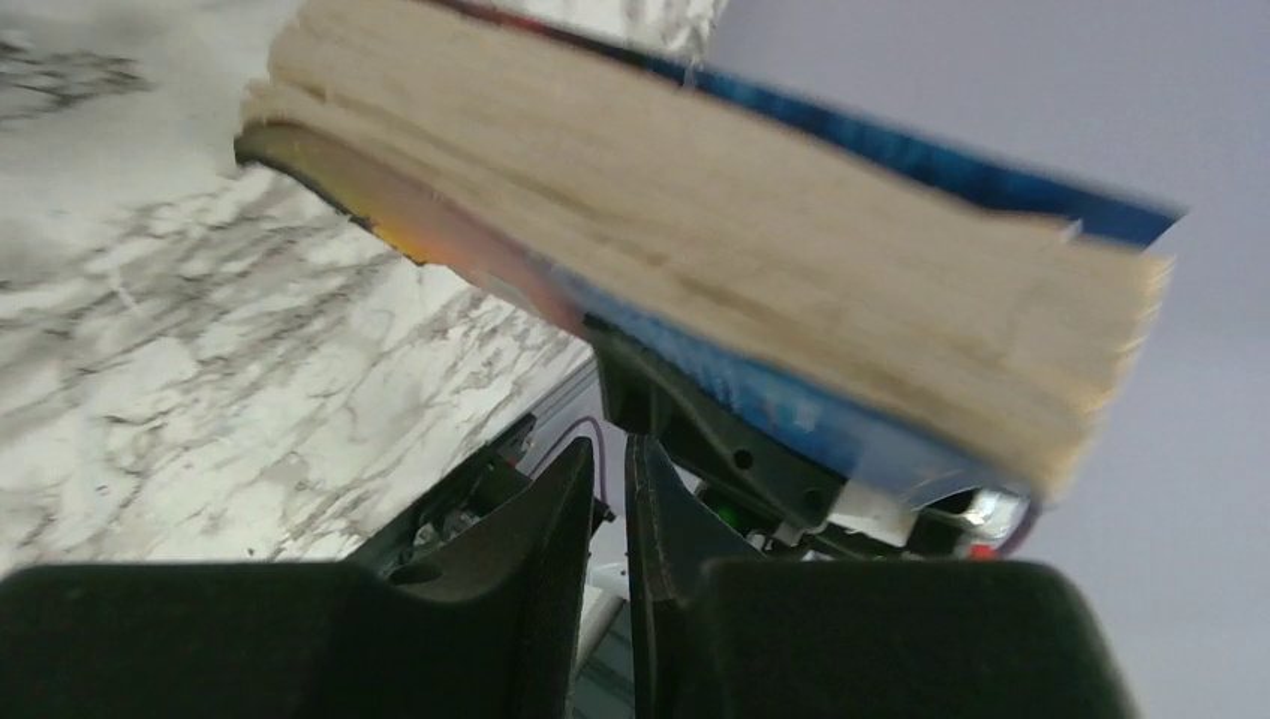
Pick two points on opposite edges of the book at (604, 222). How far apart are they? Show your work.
Actual span: about 20.5 cm
Edges: (243, 113), (1121, 380)
Span in pixels = sqrt((1121 - 243)^2 + (380 - 113)^2) = 918 px
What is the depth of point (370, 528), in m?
0.52
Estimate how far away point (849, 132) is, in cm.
13.5
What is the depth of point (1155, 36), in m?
0.55
